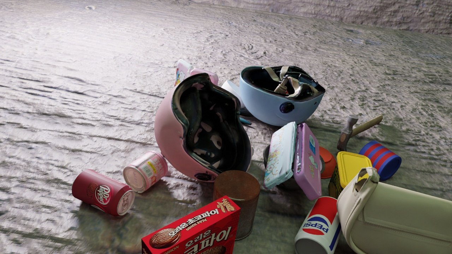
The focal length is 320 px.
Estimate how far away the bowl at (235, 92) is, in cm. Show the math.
Edge pixels: (223, 83), (244, 106)
Real size ≈ 10.5 cm
Size in pixels = √((244 - 223)² + (106 - 83)²) = 31 px
Distance = focal length · real size / size in pixels = 320 · 10.5 / 31 = 108.4 cm
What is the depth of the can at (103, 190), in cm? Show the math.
Edge pixels: (74, 180), (132, 205)
Real size ≈ 12.5 cm
Size in pixels = √((132 - 74)² + (205 - 180)²) = 63 px
Distance = focal length · real size / size in pixels = 320 · 12.5 / 63 = 63.5 cm
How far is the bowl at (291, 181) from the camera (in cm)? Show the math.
Edge pixels: (263, 156), (324, 170)
Real size ≈ 15.0 cm
Size in pixels = √((324 - 263)² + (170 - 156)²) = 63 px
Distance = focal length · real size / size in pixels = 320 · 15.0 / 63 = 76.2 cm
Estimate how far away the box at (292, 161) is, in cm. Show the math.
Edge pixels: (307, 125), (307, 197)
Real size ≈ 15.9 cm
Size in pixels = 197 - 125 = 72 px
Distance = focal length · real size / size in pixels = 320 · 15.9 / 72 = 70.7 cm
